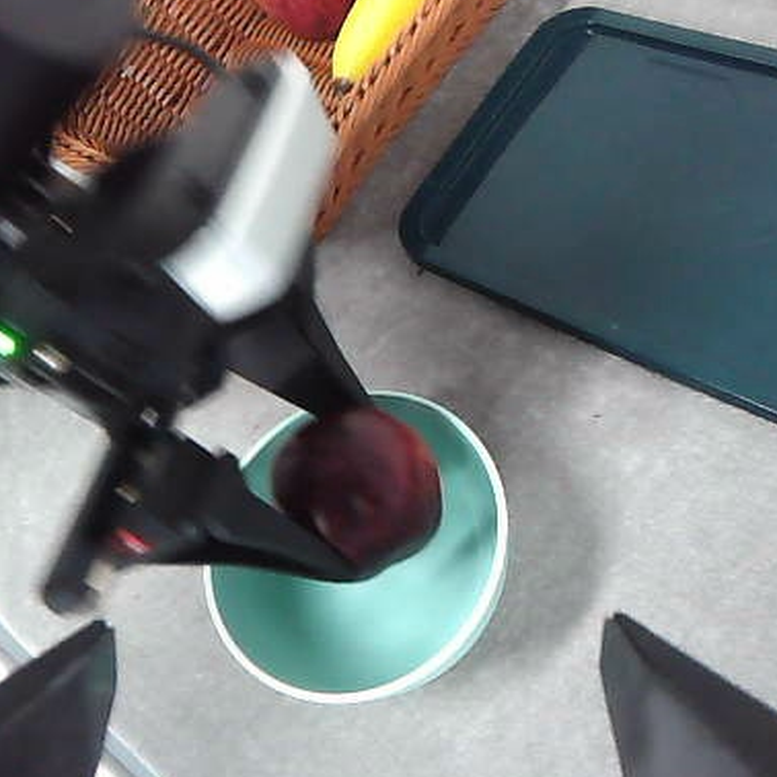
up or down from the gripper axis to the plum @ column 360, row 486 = down
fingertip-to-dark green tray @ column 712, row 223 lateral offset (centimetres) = right 15.3
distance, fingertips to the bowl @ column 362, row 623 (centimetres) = 26.5
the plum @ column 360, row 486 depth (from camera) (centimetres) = 27.7
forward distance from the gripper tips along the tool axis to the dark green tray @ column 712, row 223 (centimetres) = 30.2
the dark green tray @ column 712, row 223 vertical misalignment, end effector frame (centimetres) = up 0.8
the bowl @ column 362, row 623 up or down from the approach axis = down
